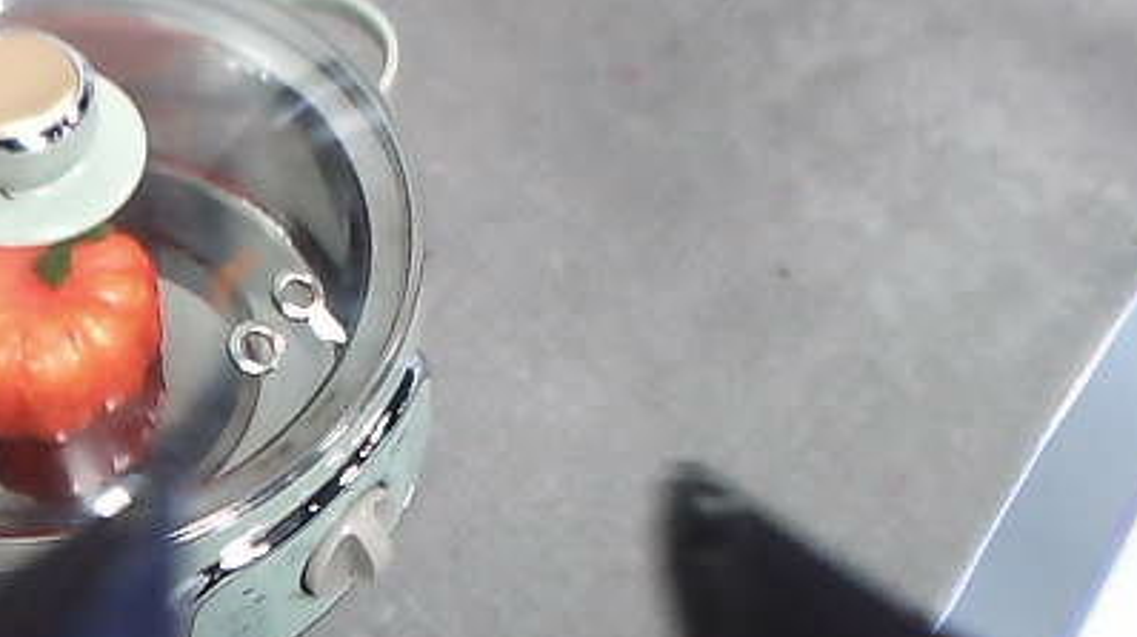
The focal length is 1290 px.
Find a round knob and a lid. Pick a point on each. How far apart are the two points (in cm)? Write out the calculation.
Round knob: pixel (7, 95), depth ≈ 36.1 cm
Lid: pixel (18, 232), depth ≈ 36.9 cm
Offset across the image ≈ 3.8 cm
Depth offset = 36.9 - 36.1 = 0.8 cm
Distance = √(offset across the image² + depth offset²) = √(3.8² + 0.8²) = 3.9 cm
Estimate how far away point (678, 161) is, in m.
0.63
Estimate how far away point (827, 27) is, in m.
0.70
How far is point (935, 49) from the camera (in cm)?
69.2
